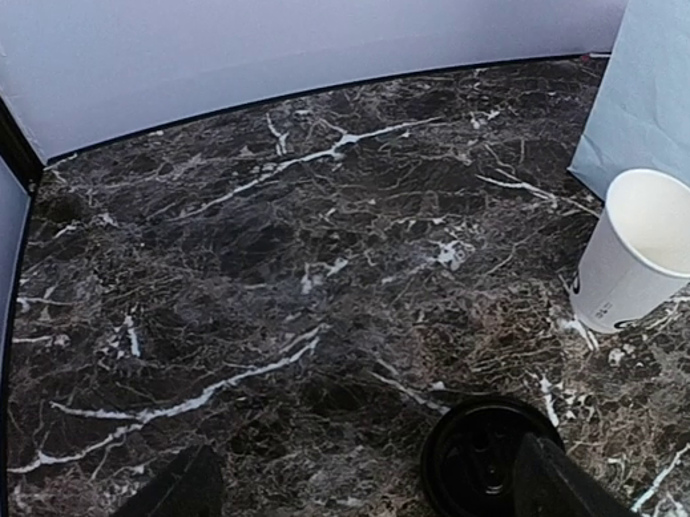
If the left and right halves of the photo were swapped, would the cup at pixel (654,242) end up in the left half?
Yes.
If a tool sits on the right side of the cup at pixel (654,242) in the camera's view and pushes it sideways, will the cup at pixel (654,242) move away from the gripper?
No.
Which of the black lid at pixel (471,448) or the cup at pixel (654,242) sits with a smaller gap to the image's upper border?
The cup.
